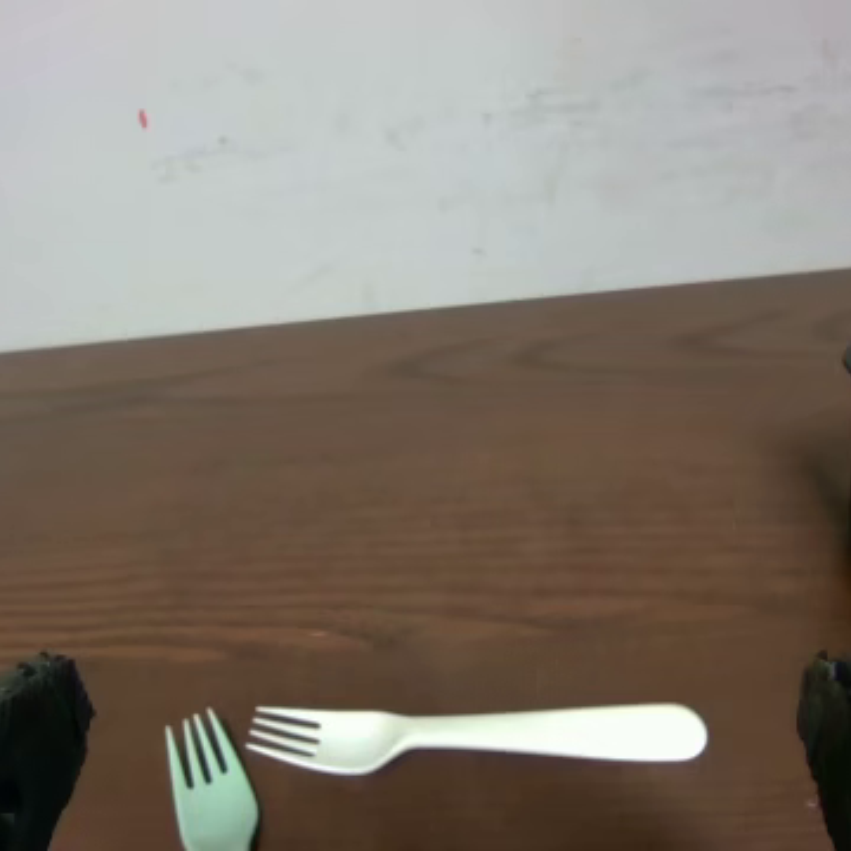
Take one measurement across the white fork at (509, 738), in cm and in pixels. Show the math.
Actual span ≈ 16.6 cm
Edge pixels: (249, 741), (707, 736)
Apparent span = √((707 - 249)² + (741 - 736)²) = 458 px
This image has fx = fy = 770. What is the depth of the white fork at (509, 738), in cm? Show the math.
Distance from the camera = focal length · actual span / apparent span = 770 · 16.6 / 458 = 27.9 cm
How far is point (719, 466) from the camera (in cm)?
40.2
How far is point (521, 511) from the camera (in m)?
0.386
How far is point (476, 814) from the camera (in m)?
0.254
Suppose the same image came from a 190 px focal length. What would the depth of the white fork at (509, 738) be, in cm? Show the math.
Distance from the camera = focal length · actual span / apparent span = 190 · 16.6 / 458 = 6.9 cm
